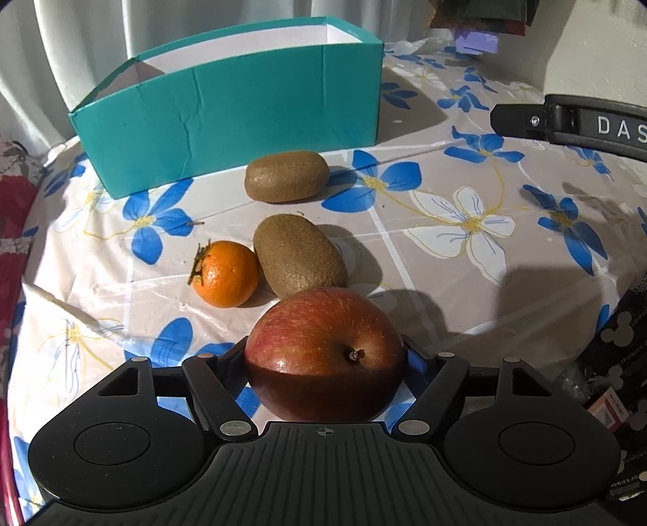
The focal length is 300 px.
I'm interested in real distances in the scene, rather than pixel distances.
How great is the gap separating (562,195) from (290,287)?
0.310m

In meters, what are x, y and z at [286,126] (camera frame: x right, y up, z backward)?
(-0.034, 0.127, -0.251)

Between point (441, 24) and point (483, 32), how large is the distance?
7.9 cm

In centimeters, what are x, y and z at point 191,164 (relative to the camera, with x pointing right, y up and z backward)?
(-12.4, 9.7, -25.4)

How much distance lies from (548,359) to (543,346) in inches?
0.39

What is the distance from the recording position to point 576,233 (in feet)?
0.727

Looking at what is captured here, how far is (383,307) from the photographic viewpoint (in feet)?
0.608

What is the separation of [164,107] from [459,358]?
26.4 centimetres

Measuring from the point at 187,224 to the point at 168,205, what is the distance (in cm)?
4.0

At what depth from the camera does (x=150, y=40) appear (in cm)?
32.4

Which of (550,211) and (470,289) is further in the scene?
(550,211)

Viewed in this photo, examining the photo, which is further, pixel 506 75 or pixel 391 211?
pixel 506 75

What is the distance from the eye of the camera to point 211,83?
0.196 metres

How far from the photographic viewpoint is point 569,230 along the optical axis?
22.3 centimetres

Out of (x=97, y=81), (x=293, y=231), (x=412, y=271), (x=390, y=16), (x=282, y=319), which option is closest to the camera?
(x=282, y=319)

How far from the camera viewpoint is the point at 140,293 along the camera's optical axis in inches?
7.60

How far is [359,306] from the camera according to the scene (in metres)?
0.117

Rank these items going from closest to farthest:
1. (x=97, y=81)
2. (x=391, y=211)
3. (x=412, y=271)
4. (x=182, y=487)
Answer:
(x=182, y=487), (x=412, y=271), (x=391, y=211), (x=97, y=81)

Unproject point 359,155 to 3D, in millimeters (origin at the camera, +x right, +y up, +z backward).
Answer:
(35, 109, -279)

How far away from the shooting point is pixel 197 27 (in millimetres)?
360

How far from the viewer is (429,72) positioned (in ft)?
1.452

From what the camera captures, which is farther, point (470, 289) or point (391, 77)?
point (391, 77)

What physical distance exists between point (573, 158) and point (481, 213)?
0.263m
